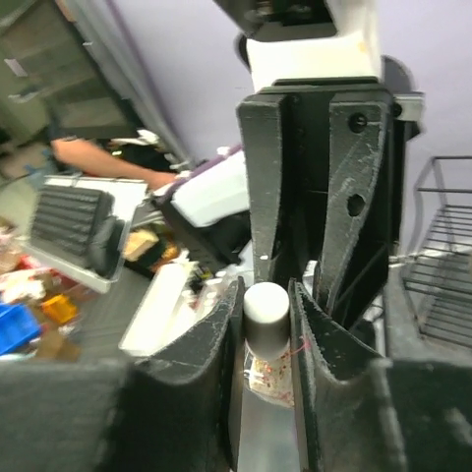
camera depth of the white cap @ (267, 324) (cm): 12
